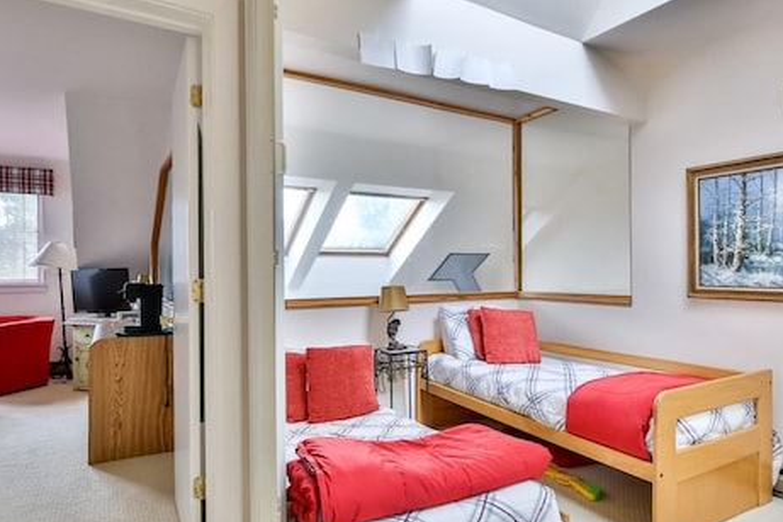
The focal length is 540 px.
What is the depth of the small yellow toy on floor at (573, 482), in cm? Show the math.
Endpoints: (547, 469), (602, 498)
True size ≈ 31.4 cm
Size in pixels = √((602 − 547)² + (498 − 469)²) = 62 px
Depth = focal length × true size / size in pixels = 540 × 31.4 / 62 = 273.5 cm
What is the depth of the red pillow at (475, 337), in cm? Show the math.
Endpoints: (473, 307), (478, 360)
True size ≈ 37.1 cm
Size in pixels = √((478 − 473)² + (360 − 307)²) = 53 px
Depth = focal length × true size / size in pixels = 540 × 37.1 / 53 = 378.0 cm
